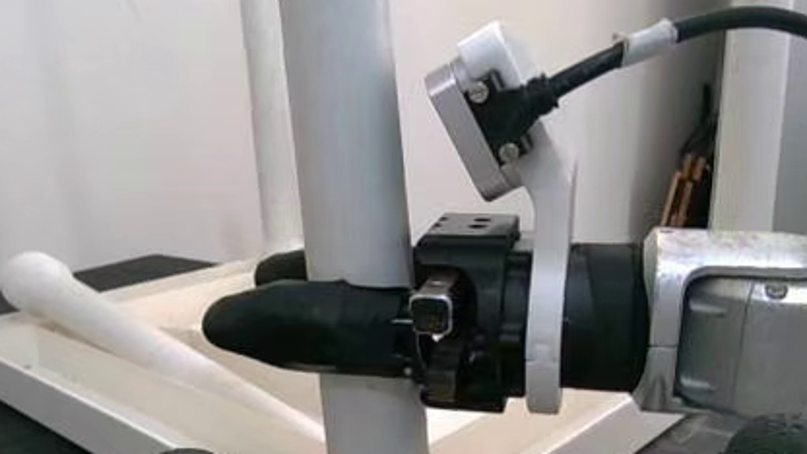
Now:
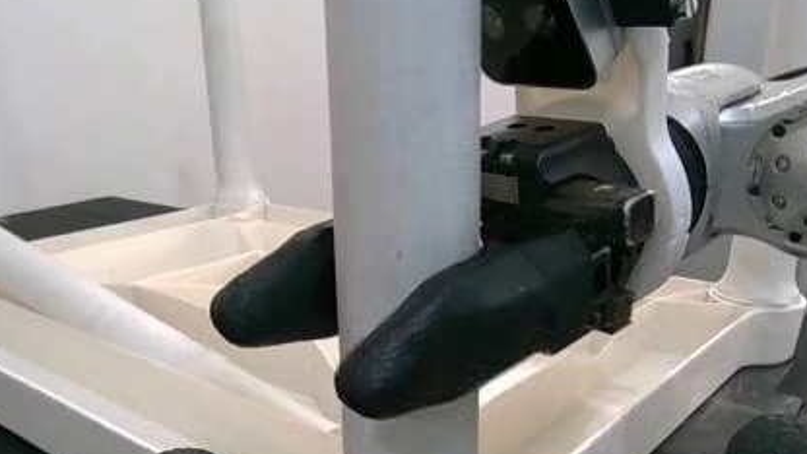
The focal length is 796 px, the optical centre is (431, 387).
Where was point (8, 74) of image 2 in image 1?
[78, 146]
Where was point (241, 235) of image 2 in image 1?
hidden
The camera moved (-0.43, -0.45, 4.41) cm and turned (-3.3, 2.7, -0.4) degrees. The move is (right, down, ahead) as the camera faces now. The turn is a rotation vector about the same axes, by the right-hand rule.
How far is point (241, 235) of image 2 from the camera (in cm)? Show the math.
Match in image 1: hidden, so can't triangulate
Depth by eye ~ 63.2 cm
